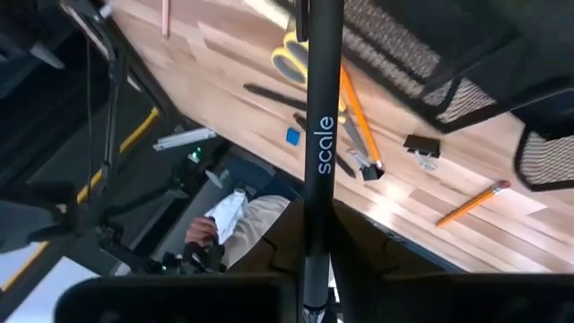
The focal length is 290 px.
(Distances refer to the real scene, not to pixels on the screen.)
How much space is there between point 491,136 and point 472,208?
14.7 centimetres

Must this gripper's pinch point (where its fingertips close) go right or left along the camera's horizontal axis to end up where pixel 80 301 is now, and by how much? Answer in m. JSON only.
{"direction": "left", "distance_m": 0.036}

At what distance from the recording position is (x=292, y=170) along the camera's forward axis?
0.611 metres

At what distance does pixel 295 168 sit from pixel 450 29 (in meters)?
0.428

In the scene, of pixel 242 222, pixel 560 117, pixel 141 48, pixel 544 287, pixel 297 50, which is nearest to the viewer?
pixel 544 287

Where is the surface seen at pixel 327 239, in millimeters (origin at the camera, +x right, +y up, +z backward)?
(12, -25, -95)

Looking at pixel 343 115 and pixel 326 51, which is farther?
pixel 343 115

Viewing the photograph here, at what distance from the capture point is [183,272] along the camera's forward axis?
723 mm

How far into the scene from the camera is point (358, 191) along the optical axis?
514 millimetres

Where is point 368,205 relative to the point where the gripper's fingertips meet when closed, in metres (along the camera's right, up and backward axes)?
(0.132, -0.064, -0.437)

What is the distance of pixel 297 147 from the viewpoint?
50.1 centimetres

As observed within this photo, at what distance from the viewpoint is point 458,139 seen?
0.273 metres

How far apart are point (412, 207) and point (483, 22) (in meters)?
0.325

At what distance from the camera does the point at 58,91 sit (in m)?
2.321

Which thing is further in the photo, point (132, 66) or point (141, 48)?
point (132, 66)

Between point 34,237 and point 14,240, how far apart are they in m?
0.016

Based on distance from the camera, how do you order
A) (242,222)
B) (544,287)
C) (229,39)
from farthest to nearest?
(242,222)
(229,39)
(544,287)

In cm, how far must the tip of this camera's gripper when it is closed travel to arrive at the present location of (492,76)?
17.6

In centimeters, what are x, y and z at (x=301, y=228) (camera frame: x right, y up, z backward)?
(0.3, -1.8, -8.1)

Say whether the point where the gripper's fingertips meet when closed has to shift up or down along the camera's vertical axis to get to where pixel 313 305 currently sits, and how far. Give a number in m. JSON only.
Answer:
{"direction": "down", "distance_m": 0.029}

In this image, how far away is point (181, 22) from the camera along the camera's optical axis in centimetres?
36.6

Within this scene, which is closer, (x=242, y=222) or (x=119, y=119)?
(x=119, y=119)

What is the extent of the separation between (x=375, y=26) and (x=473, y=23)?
6.7 centimetres

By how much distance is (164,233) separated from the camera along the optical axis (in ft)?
8.957

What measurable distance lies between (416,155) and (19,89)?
9.596 ft

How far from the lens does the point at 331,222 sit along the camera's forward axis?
0.092 metres

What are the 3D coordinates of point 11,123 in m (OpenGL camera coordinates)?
(-2.120, 0.290, -2.171)
